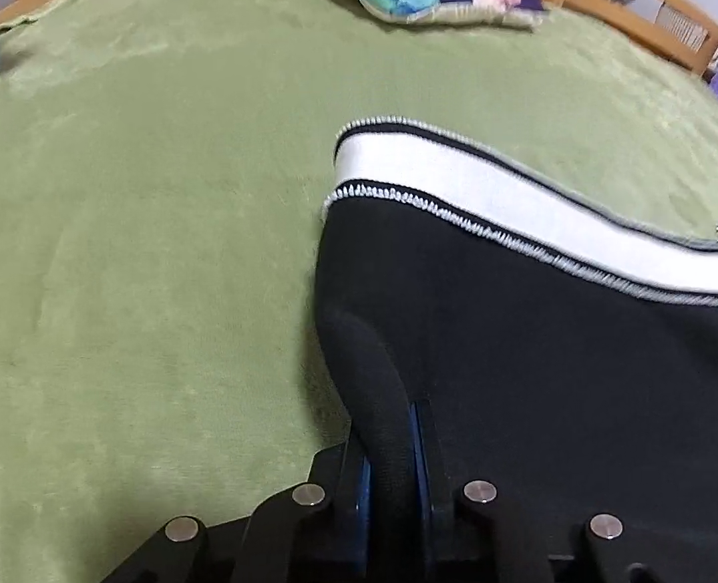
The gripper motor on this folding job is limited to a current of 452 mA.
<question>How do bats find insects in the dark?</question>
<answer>Many bats make high-pitched calls and listen for the echoes.</answer>
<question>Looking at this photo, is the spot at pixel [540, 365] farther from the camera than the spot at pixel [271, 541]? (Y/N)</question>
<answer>Y.</answer>
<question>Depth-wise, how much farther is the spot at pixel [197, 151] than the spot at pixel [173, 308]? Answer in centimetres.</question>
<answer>6.7</answer>
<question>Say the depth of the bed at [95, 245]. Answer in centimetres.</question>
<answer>17.9</answer>
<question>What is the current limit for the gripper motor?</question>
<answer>452 mA</answer>
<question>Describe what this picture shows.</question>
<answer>A black gripper holds a piece of black fabric with a white band along its edge, above a soft green cover with a colorful patterned item at the far side.</answer>
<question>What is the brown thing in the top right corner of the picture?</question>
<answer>It is part of a wooden frame with a woven-looking panel.</answer>
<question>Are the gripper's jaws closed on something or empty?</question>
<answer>They are closed on a fold of dark cloth.</answer>
